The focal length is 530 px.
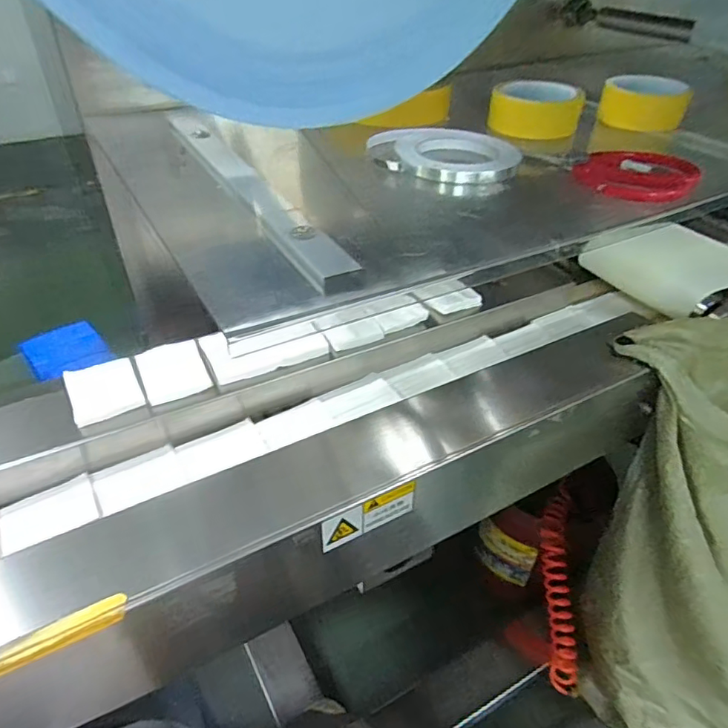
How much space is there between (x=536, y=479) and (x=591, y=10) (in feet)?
2.69

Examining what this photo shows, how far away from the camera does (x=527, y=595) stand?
1238 mm

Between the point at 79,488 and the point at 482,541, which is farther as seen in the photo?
the point at 482,541

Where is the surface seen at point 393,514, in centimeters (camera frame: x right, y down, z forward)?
(2.9, 15.2, 52.3)

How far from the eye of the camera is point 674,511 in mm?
734

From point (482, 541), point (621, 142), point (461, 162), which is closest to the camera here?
point (461, 162)

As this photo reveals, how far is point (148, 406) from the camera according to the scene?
57.9cm

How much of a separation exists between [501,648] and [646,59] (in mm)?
1188

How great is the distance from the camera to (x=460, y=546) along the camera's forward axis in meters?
1.31

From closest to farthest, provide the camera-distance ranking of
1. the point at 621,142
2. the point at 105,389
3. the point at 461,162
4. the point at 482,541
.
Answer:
the point at 461,162 < the point at 105,389 < the point at 621,142 < the point at 482,541

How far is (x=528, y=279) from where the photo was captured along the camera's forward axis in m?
0.94

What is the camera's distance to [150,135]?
2.072 ft

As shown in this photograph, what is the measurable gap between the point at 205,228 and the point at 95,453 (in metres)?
0.31

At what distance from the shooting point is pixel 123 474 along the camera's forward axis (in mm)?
557

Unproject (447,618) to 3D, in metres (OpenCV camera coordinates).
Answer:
(0.203, 0.626, 1.270)

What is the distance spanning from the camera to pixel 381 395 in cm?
67.1

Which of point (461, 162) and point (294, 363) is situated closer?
point (461, 162)

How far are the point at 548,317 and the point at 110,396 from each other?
24.69 inches

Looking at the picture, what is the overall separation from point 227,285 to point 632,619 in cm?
86.0

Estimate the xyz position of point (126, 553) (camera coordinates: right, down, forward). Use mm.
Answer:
(-405, 324, 869)

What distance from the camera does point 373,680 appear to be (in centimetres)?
121.1

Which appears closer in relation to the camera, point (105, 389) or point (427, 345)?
point (105, 389)

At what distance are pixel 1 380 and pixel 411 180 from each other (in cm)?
209.1
